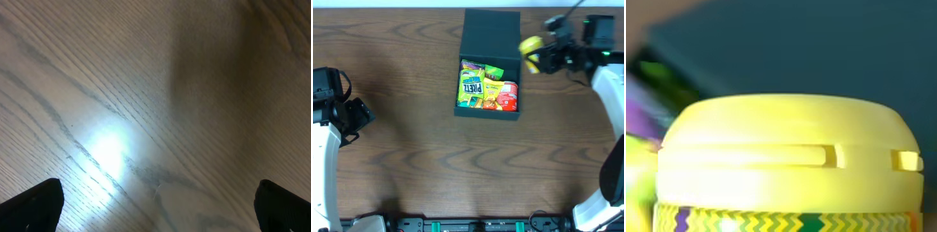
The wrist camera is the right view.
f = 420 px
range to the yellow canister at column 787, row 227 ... 6 cm
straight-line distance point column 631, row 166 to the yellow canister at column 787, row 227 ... 19 cm
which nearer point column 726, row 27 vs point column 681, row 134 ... point column 681, row 134
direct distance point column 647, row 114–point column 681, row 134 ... 18 cm
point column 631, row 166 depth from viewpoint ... 24 cm
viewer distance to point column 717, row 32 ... 27 cm
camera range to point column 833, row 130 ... 7 cm
